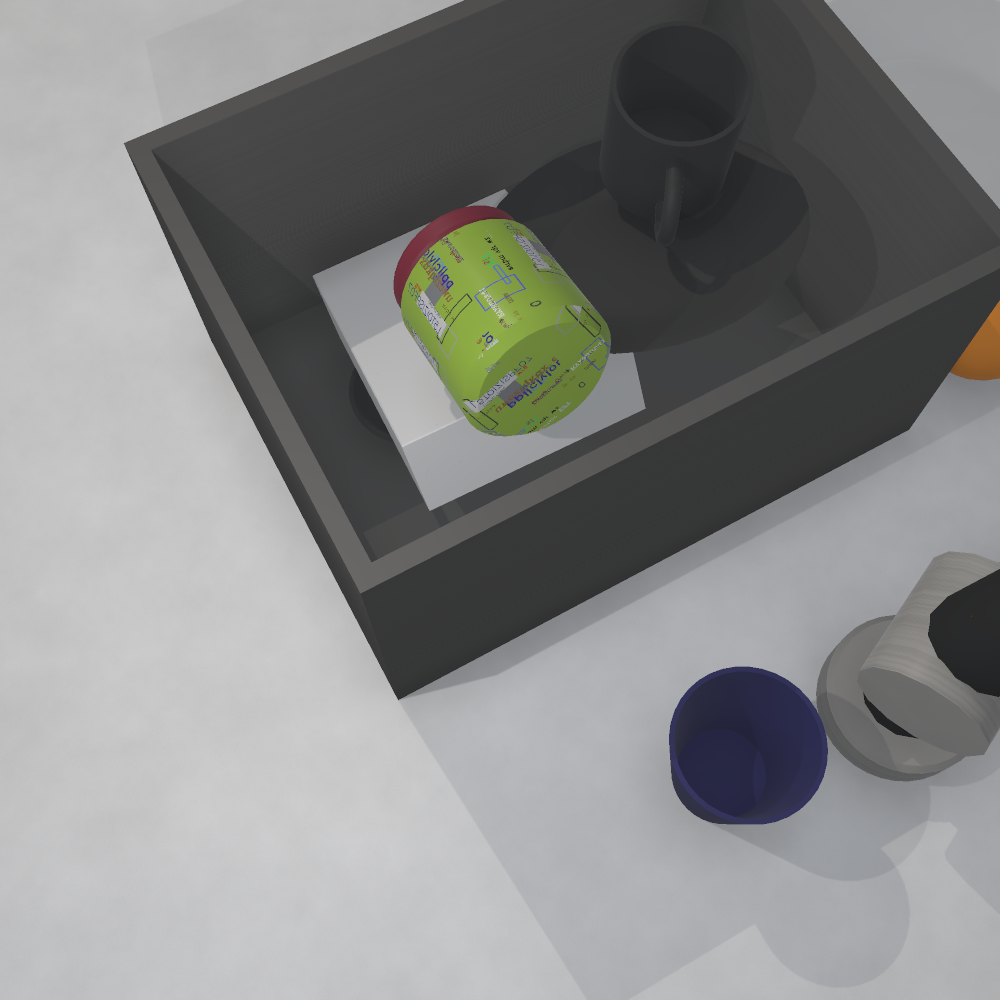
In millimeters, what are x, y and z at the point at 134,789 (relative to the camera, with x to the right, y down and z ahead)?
(-228, 181, 764)

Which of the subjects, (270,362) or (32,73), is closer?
(270,362)

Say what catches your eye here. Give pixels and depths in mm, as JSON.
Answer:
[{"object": "cup", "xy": [746, 747], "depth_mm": 768}]

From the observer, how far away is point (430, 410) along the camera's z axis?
71.2 cm

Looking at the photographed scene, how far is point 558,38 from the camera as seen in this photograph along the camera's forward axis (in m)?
0.775

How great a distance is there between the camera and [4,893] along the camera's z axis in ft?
2.431

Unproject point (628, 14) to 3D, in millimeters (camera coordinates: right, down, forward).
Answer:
(83, -313, 789)

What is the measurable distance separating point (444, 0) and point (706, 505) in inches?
20.22

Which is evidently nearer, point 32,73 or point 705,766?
point 705,766

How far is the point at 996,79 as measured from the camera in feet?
3.170

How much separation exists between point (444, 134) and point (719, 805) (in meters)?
0.462

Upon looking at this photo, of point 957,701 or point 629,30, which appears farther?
point 629,30

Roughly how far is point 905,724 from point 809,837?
11.2 centimetres

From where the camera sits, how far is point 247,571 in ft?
2.686

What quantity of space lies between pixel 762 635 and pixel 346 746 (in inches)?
10.94

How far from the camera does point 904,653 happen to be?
64.2cm

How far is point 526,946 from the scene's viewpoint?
728 millimetres

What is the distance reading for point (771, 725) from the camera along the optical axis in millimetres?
735
